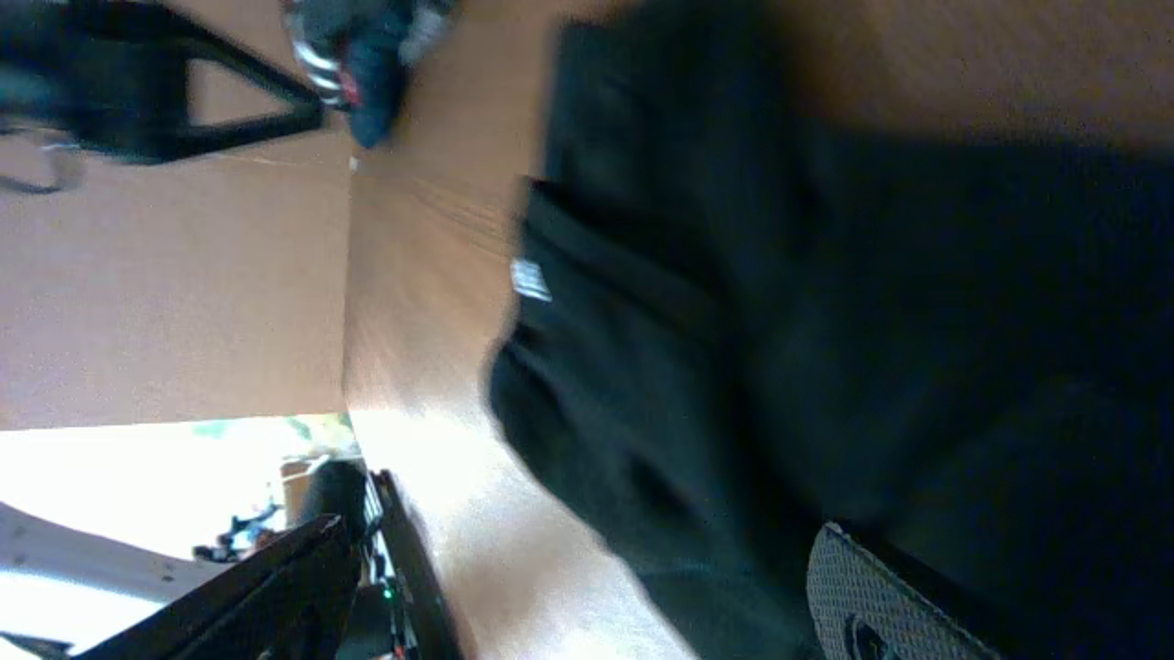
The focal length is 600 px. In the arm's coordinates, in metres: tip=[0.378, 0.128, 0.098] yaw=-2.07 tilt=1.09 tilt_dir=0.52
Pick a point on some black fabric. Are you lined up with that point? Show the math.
Black fabric: pixel (846, 338)
Where the gripper would land if it went straight down: (898, 487)
Gap right in the image ≈ -0.009 m
Gap up in the image ≈ 0.036 m
Image right, in the arm's axes = (cos(yaw), sin(yaw)) = (cos(-2.07), sin(-2.07)) = (-0.479, -0.878)
Image up, in the arm's axes = (-sin(yaw), cos(yaw)) = (0.878, -0.479)
Move = gap right × image right + gap up × image up = -0.009 × (-0.479, -0.878) + 0.036 × (0.878, -0.479) = (0.036, -0.009) m
Goal = tip + move = (0.378, 0.128) + (0.036, -0.009) = (0.414, 0.119) m
Length of the move = √(0.036² + (-0.009)²) = 0.037 m
Lined up (within 0.02 m)? 0.037 ≥ 0.02, so no
